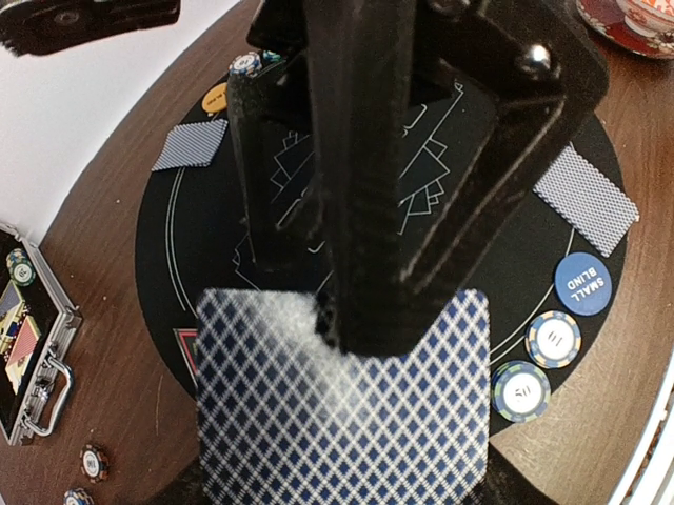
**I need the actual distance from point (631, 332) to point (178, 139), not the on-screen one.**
~0.486 m

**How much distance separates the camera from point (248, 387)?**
~0.066 m

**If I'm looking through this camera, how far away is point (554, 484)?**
~0.184 m

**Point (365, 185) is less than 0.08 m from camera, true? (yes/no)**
yes

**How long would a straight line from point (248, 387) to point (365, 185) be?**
~0.045 m

